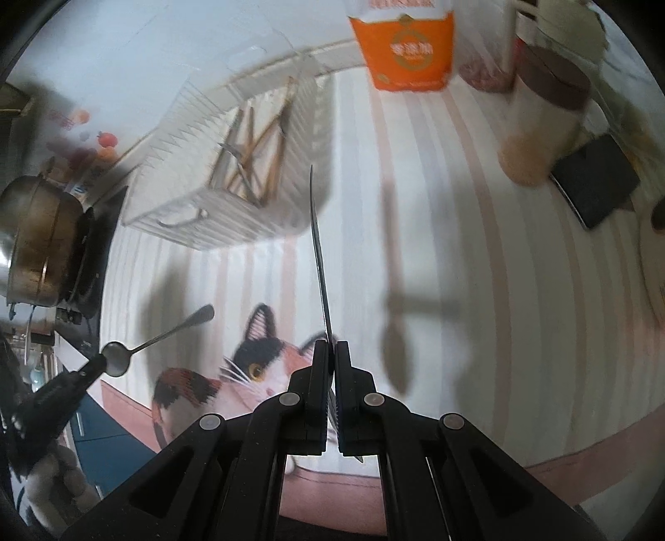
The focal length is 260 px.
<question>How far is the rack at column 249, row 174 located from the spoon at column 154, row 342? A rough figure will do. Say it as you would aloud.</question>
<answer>Two hundred forty-seven millimetres.</answer>
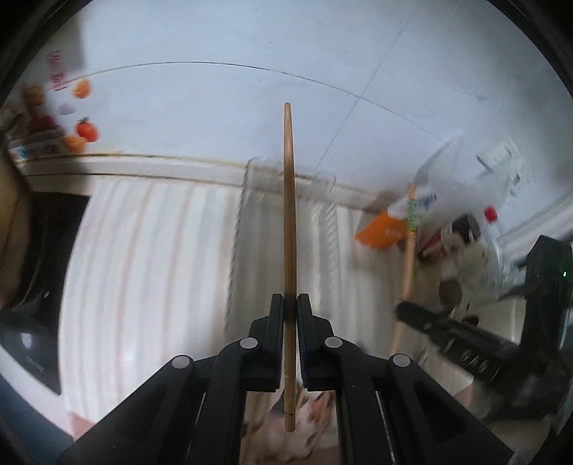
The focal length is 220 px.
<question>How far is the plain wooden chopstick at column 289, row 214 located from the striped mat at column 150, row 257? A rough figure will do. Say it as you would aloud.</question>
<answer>Two hundred ninety-six millimetres.</answer>
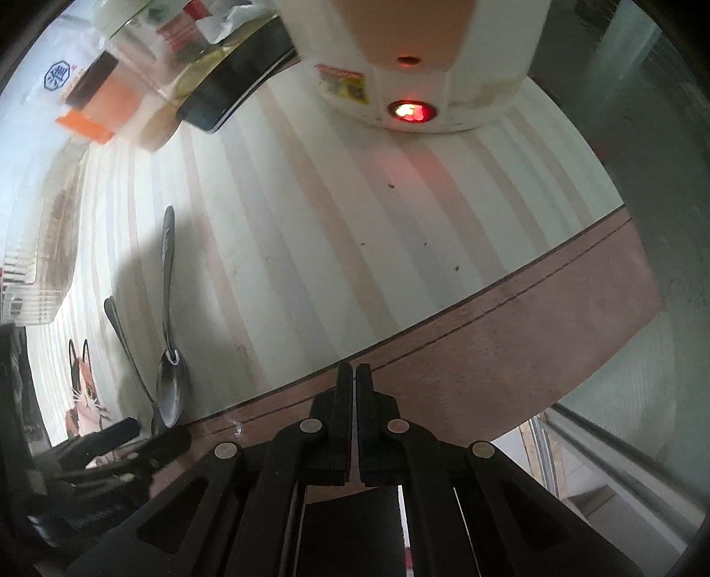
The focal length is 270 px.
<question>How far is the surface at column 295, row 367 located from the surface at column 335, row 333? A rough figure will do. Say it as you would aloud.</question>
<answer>Twenty-seven millimetres.</answer>
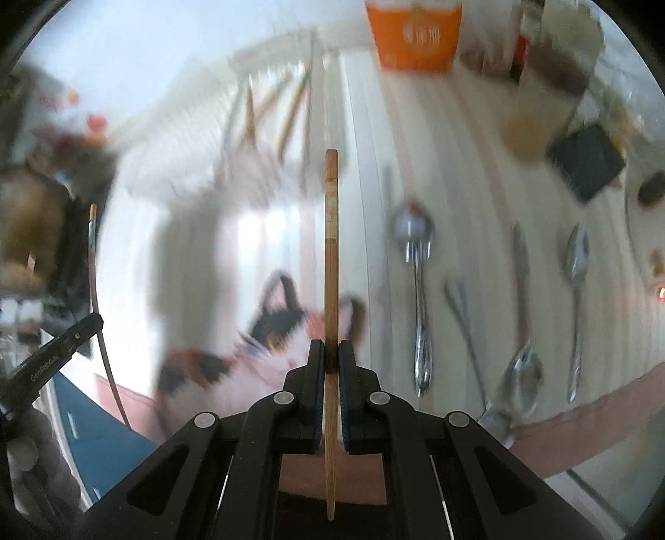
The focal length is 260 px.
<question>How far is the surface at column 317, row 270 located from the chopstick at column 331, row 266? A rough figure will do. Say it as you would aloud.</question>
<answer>Ninety-three millimetres.</answer>
